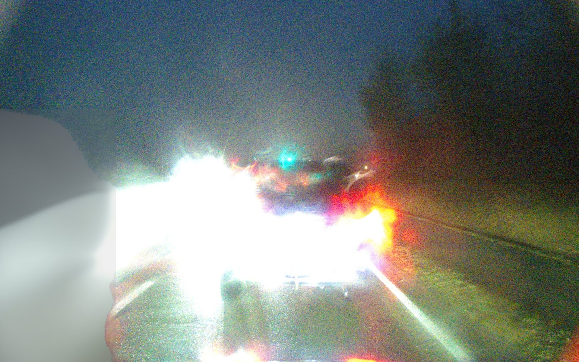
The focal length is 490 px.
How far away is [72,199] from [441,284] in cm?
546

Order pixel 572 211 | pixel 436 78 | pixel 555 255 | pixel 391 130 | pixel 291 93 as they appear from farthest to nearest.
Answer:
pixel 391 130, pixel 436 78, pixel 572 211, pixel 555 255, pixel 291 93

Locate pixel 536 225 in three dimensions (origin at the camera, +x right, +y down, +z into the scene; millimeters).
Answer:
(6779, 1267, 13646)

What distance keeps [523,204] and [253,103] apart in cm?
1356

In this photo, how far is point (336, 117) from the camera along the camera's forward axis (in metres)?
5.36

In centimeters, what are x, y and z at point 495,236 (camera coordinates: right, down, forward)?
(573, 158, 1391)

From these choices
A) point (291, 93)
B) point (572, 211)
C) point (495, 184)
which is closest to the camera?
point (291, 93)

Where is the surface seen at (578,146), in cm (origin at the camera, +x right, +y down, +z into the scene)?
(815, -85, 1398)

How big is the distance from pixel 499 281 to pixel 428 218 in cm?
1147

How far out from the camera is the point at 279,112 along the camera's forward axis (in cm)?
530

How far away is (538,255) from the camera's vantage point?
9412 millimetres

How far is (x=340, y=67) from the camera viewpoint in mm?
5409

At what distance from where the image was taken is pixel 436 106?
29.6 m

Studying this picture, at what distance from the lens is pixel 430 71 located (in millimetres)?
23524

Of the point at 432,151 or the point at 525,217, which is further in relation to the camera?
the point at 432,151

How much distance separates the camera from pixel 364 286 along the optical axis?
530cm

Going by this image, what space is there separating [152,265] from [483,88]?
2053cm

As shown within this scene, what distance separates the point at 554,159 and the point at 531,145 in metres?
1.93

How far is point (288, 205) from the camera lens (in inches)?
209

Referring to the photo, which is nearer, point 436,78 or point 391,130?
point 436,78

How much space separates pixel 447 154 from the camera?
81.7 ft

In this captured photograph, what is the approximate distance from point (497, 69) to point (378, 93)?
15.3 m

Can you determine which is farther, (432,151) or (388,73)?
(388,73)
